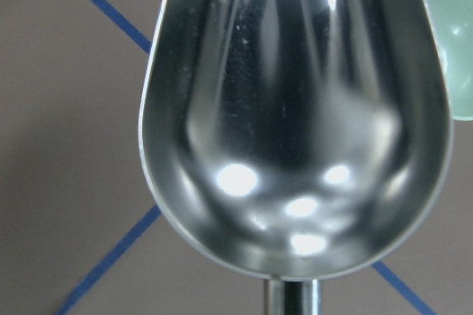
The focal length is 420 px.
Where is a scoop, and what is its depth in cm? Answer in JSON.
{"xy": [295, 121], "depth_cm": 16.6}
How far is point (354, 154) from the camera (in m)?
0.162
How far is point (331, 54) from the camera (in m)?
0.177
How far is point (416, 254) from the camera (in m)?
0.405
